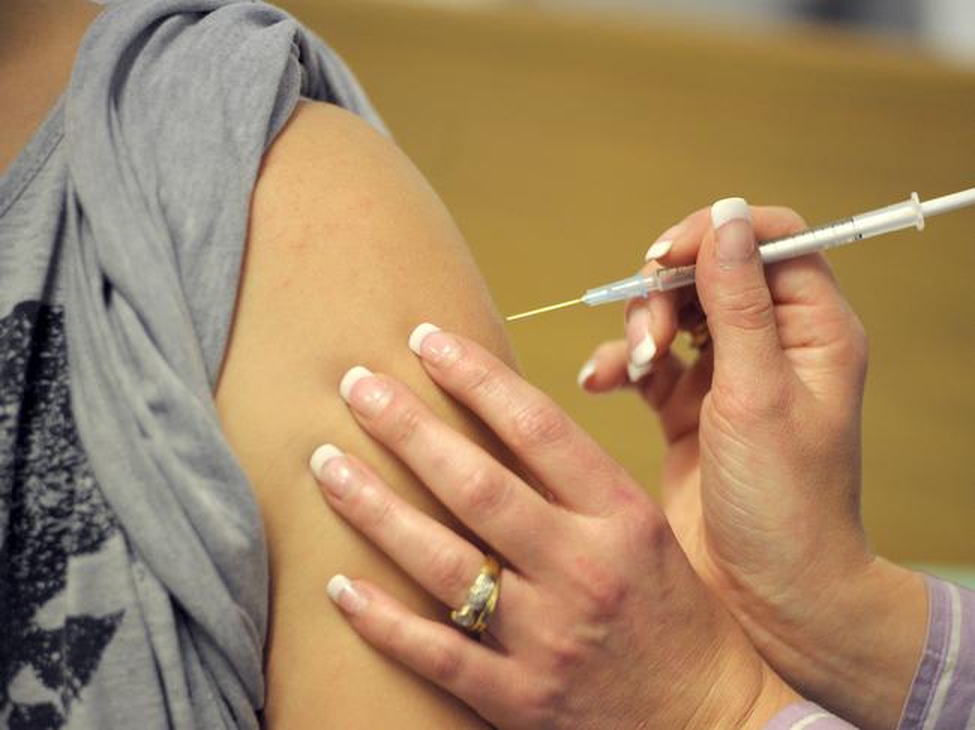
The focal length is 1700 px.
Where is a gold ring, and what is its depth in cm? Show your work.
Location: (480, 598)
Endpoints: (467, 630), (497, 559)
Size in pixels = √((497 - 467)² + (630 - 559)²) = 77 px
Physical size ≈ 2.0 cm
Distance from the camera = focal length · physical size / size in pixels = 1700 · 2.0 / 77 = 44.2 cm
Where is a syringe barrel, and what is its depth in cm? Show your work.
Location: (774, 251)
Endpoints: (582, 299), (921, 212)
Size in pixels = √((921 - 582)² + (299 - 212)²) = 350 px
Physical size ≈ 10.3 cm
Distance from the camera = focal length · physical size / size in pixels = 1700 · 10.3 / 350 = 50.0 cm
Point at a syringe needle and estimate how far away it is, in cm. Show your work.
Location: (542, 311)
Endpoints: (504, 320), (581, 300)
Size in pixels = √((581 - 504)² + (320 - 300)²) = 80 px
Physical size ≈ 2.4 cm
Distance from the camera = focal length · physical size / size in pixels = 1700 · 2.4 / 80 = 51.0 cm
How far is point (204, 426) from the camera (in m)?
0.415
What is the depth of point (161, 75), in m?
0.450
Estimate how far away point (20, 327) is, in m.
0.424
